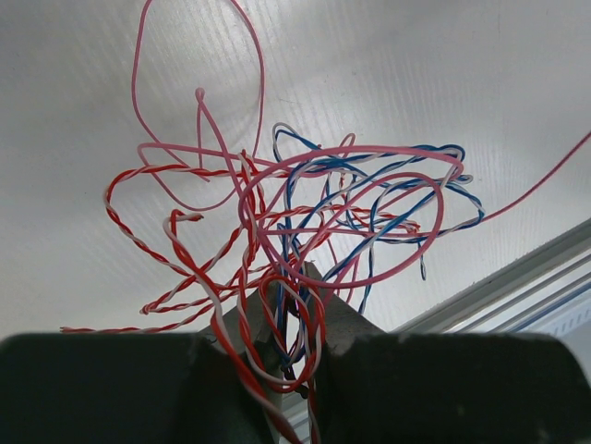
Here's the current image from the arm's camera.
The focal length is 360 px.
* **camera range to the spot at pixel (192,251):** 0.205 m
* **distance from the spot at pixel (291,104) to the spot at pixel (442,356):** 0.166 m
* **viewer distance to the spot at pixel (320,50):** 0.170 m
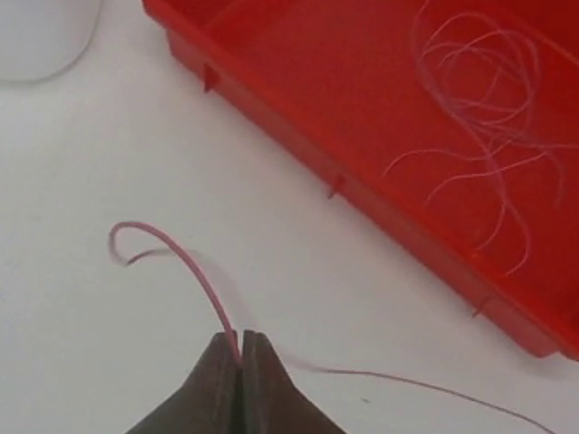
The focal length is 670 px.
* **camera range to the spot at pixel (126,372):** 0.492 m
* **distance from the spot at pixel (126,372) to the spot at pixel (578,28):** 0.490 m
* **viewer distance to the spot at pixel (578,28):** 0.629 m
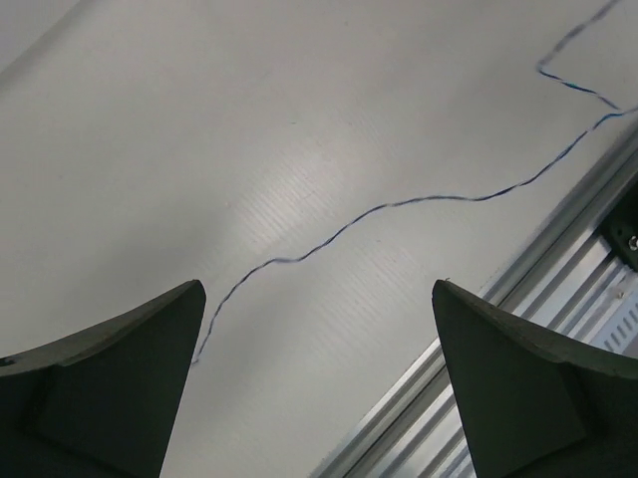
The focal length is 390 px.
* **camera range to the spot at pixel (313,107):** 0.317 m
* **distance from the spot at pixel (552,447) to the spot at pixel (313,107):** 0.294 m
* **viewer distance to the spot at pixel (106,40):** 0.284 m
